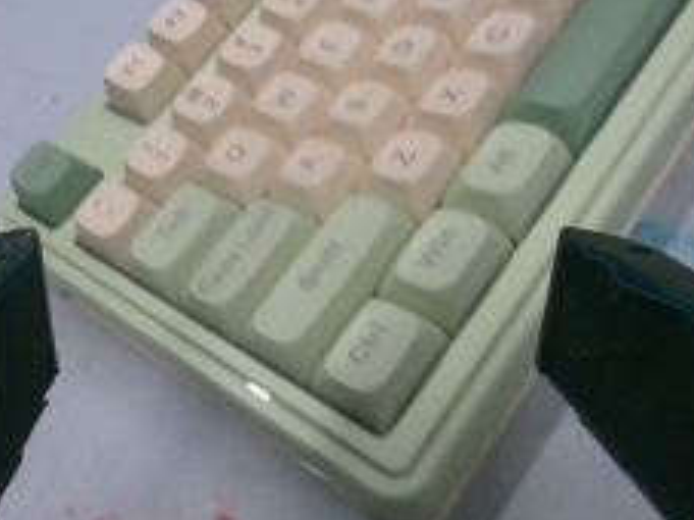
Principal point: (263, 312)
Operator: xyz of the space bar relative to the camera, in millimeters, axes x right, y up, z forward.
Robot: (65, 48, 136)
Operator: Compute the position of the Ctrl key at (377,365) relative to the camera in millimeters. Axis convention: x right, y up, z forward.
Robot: (21, -9, 120)
